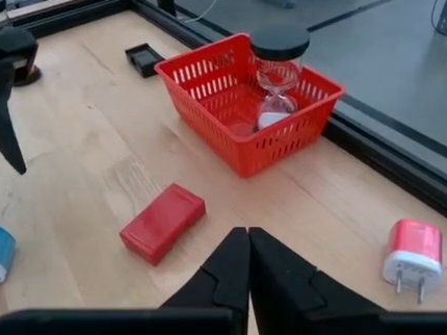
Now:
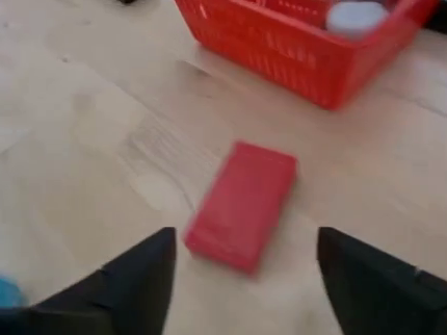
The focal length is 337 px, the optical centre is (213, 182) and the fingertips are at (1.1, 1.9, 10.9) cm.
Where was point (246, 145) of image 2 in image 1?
[177, 186]
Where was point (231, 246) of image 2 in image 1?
[145, 243]
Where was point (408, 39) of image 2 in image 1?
[305, 140]
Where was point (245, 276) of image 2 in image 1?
[151, 267]
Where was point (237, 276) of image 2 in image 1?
[146, 265]
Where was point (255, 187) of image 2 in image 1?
[172, 212]
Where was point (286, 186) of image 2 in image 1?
[193, 217]
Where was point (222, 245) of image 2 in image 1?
[141, 242]
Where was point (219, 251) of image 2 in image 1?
[138, 245]
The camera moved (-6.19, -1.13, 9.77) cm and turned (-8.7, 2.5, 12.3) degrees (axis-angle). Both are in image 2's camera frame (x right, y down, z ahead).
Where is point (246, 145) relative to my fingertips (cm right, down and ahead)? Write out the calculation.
Same point in image 1: (177, 186)
Lens distortion: small
With the camera's turn undone = (177, 186) rotated by (8.7, -2.5, -12.3) degrees = (158, 144)
Parallax in x = 158 - 246 = -88 px
Pixels from centre = 158 - 213 = -55 px
Depth = (focal length * move right - pixels from centre * move ahead) / parallax = (337 * (-6.19) - (-55) * 9.77) / (-88) = (-2086.03 - (-537.35)) / (-88) = -1548.68 / (-88) = 17.6 cm
Right of the camera = (x - centre x) * depth / focal length = (246 - 213) * 17.6 / 337 = 1.7 cm
Down from the camera = (y - centre y) * depth / focal length = (145 - 182) * 17.6 / 337 = -1.9 cm
Offset = (right, down, depth) - fingertips = (1.7, -1.9, 17.6) - (1.1, 1.9, 10.9) = (0.6, -3.8, 6.7) cm
Between the fingers? no
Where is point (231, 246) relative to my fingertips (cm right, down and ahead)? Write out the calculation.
Same point in image 1: (145, 243)
Lens distortion: small
With the camera's turn undone = (145, 243) rotated by (8.7, -2.5, -12.3) degrees = (140, 206)
Parallax in x = 140 - 231 = -91 px
Pixels from centre = 140 - 213 = -73 px
Depth = (focal length * move right - pixels from centre * move ahead) / parallax = (337 * (-6.19) - (-73) * 9.77) / (-91) = (-2086.03 - (-713.21)) / (-91) = -1372.82 / (-91) = 15.1 cm
Right of the camera = (x - centre x) * depth / focal length = (231 - 213) * 15.1 / 337 = 0.8 cm
Down from the camera = (y - centre y) * depth / focal length = (246 - 182) * 15.1 / 337 = 2.9 cm
Offset = (right, down, depth) - fingertips = (0.8, 2.9, 15.1) - (1.1, 1.9, 10.9) = (-0.3, 1.0, 4.2) cm
Between the fingers? no
